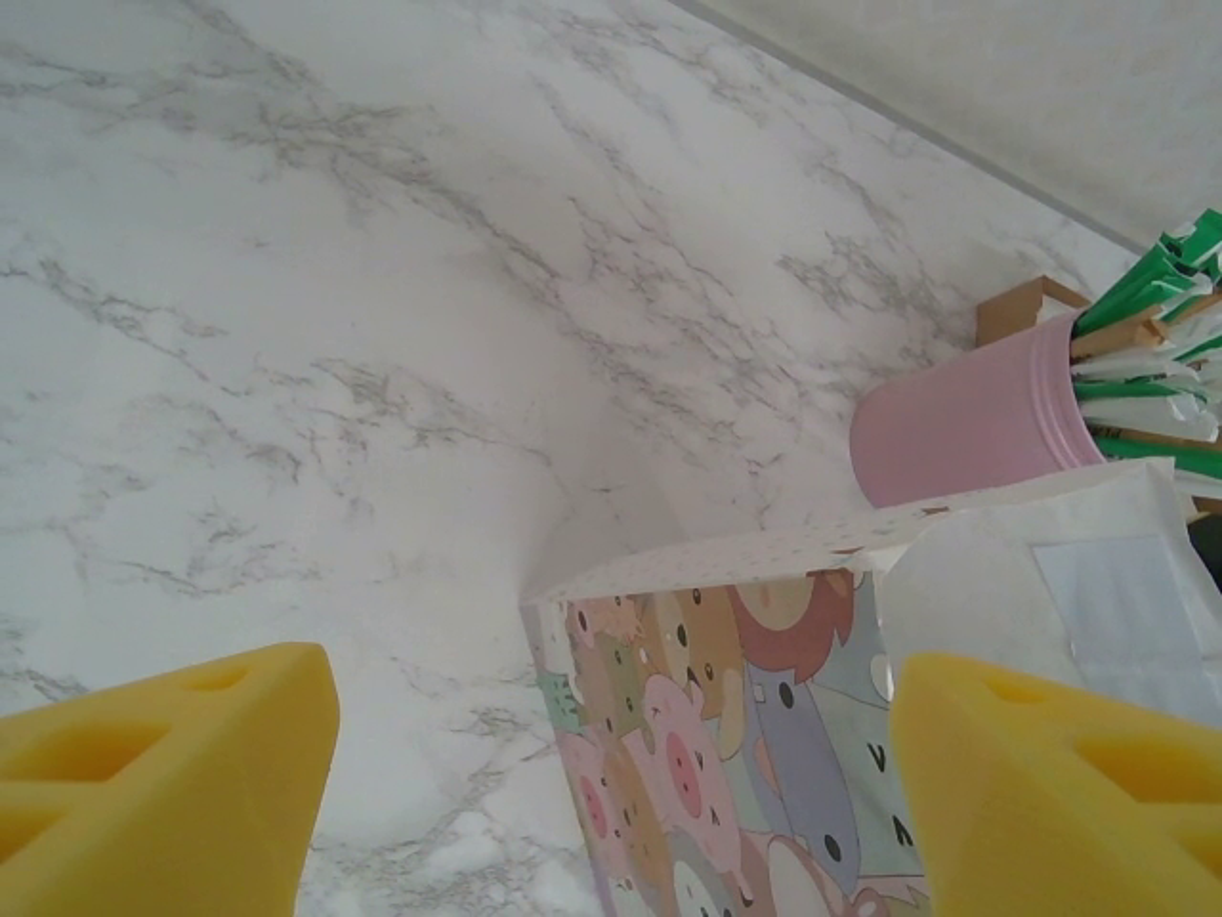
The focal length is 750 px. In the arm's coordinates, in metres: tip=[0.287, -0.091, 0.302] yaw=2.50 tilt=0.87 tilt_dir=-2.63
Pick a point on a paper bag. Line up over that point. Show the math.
Paper bag: at (718, 673)
Spot straight below the gripper: (352, 660)
Offset right in the picture ≈ 0.076 m
Offset up in the picture ≈ 0.000 m
Picture right, in the arm's axes = (cos(yaw), sin(yaw)) = (cos(2.50), sin(2.50)) = (-0.801, 0.598)
Picture up, in the arm's axes = (-sin(yaw), cos(yaw)) = (-0.598, -0.801)
Move = offset right × picture right + offset up × picture up = 0.076 × (-0.801, 0.598) + 0.000 × (-0.598, -0.801) = (-0.061, 0.045) m
Target = tip + move = (0.287, -0.091) + (-0.061, 0.045) = (0.226, -0.046) m
Length of the move = √((-0.061)² + 0.045²) = 0.076 m
Lined up to begin with (within 0.02 m)? 0.076 ≥ 0.02, so no
